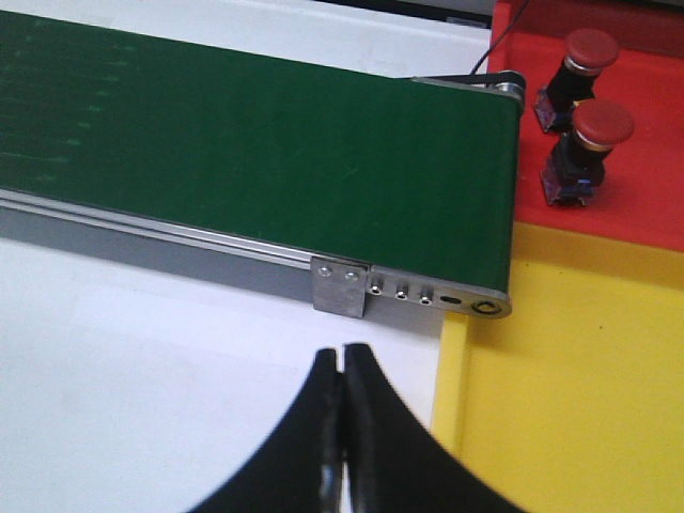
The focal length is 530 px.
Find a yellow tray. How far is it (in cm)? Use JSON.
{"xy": [559, 405], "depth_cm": 32.3}
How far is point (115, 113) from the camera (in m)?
0.348
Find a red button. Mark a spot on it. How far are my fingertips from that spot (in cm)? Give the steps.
Where the fingertips would meet: pixel (352, 388), depth ≈ 11.7 cm
Red button: pixel (592, 48), depth ≈ 38.0 cm
Ahead = object depth − fingertip depth = 38.0 − 11.7 = 26.3 cm
Right of the fingertips ≈ 17.9 cm
Down from the fingertips ≈ -17.2 cm
Straight-line distance = √(ahead² + right² + down²) = √(26.3² + 17.9² + (-17.2)²) = 36.2 cm
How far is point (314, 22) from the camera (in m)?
0.505
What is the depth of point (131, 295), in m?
0.359
